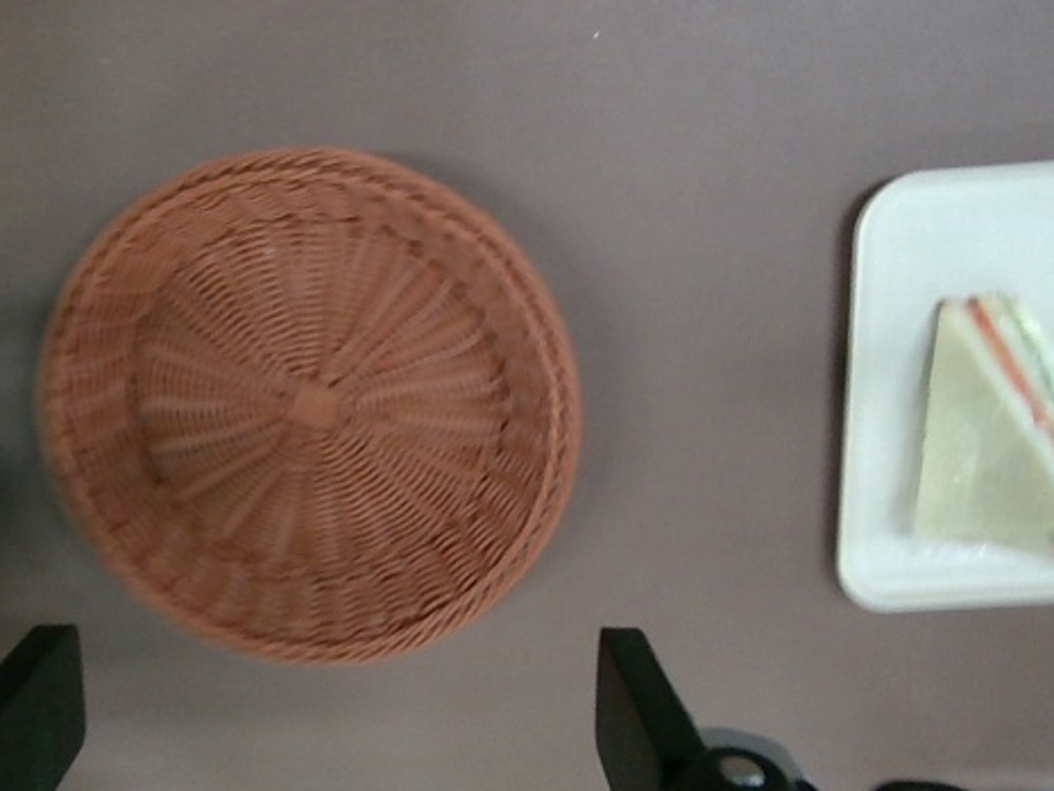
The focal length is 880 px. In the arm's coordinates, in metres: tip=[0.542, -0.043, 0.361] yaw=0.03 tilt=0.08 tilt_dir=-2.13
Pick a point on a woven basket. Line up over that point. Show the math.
Woven basket: pixel (311, 402)
Going straight down, the gripper lands at: (412, 313)
Gap right in the image ≈ -0.060 m
Gap up in the image ≈ -0.052 m
Image right, in the arm's axes = (cos(yaw), sin(yaw)) = (cos(0.03), sin(0.03)) = (1.000, 0.030)
Image up, in the arm's axes = (-sin(yaw), cos(yaw)) = (-0.030, 1.000)
Move = gap right × image right + gap up × image up = -0.060 × (1.000, 0.030) + (-0.052) × (-0.030, 1.000) = (-0.058, -0.054) m
Goal = tip + move = (0.542, -0.043) + (-0.058, -0.054) = (0.484, -0.097) m
Distance to move = √((-0.058)² + (-0.054)²) = 0.079 m
Already lined up (within 0.02 m)? 0.079 ≥ 0.02, so no
